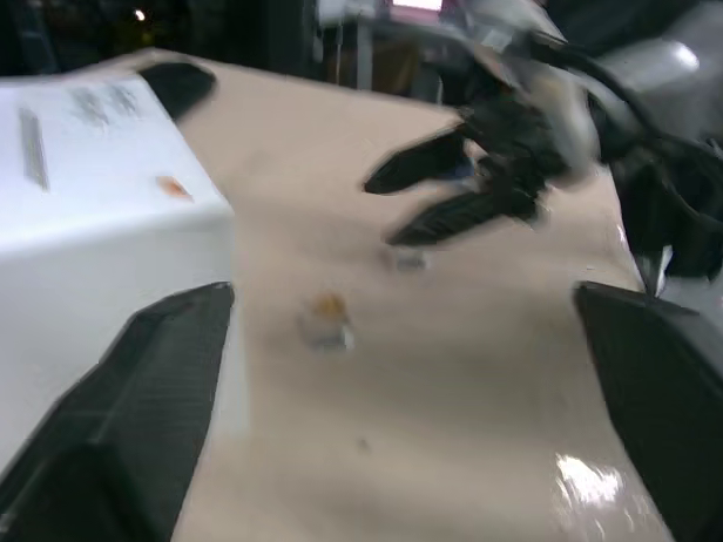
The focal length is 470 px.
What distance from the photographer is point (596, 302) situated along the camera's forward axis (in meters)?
0.091

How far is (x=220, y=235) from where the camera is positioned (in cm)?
19.0

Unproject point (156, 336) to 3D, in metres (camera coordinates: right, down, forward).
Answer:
(-0.031, 0.010, 0.070)

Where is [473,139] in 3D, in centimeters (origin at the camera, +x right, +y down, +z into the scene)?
(6.9, -8.1, 28.5)

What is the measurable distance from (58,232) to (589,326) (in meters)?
0.163

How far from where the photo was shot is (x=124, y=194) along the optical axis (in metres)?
0.179

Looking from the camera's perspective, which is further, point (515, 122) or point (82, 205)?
point (515, 122)

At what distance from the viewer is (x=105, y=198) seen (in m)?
0.175

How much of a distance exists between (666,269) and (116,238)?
0.320 meters

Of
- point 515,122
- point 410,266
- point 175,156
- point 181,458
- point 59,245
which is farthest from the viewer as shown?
point 410,266

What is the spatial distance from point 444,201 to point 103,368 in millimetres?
220

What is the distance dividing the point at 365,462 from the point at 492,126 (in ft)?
0.665

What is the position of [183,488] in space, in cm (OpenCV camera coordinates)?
(-2.7, 3.3, 7.1)

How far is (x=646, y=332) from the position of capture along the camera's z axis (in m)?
0.076

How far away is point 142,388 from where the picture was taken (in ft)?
0.204

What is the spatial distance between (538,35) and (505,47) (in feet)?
0.052

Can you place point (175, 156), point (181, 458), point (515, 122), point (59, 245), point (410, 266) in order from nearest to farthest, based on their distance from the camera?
1. point (181, 458)
2. point (59, 245)
3. point (175, 156)
4. point (515, 122)
5. point (410, 266)

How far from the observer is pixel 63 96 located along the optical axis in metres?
0.245

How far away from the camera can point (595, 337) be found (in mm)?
91

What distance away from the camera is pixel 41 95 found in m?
0.243

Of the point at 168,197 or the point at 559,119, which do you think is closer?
the point at 168,197

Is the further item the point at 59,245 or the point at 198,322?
the point at 59,245
